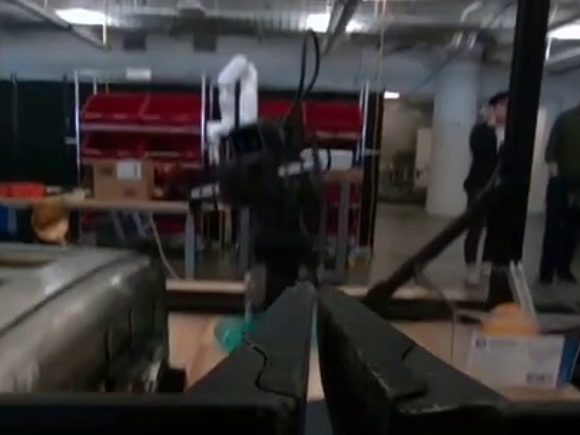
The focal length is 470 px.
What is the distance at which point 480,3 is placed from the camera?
4.771 m

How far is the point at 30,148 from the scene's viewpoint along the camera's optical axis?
4621mm

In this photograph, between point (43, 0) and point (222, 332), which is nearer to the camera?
point (222, 332)

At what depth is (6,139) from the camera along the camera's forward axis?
179.90 inches

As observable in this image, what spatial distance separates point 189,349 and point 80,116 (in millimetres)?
4772

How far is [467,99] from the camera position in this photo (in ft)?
15.977

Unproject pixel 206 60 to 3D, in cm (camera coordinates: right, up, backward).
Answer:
(-88.7, 166.6, -495.8)

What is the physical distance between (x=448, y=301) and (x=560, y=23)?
5102 mm

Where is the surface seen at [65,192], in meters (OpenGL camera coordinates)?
(-1.641, 0.181, -3.336)

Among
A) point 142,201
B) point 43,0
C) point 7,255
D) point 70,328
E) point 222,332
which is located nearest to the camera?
point 70,328

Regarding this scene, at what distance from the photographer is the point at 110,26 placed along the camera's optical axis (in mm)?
4893

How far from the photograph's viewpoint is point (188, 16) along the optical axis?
16.085ft

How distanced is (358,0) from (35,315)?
505.8 cm

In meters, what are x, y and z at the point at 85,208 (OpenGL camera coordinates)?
(-1.308, 0.058, -2.924)

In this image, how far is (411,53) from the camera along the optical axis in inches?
193.13

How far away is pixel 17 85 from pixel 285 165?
5050 mm

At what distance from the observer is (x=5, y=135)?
4.568 metres

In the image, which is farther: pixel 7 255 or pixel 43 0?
pixel 43 0

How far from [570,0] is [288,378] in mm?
5804

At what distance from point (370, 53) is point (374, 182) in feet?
4.425

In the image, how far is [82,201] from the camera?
9.629ft

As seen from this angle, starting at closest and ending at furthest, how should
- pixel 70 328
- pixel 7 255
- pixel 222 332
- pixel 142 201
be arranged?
pixel 70 328
pixel 7 255
pixel 222 332
pixel 142 201

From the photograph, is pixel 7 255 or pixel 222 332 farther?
pixel 222 332
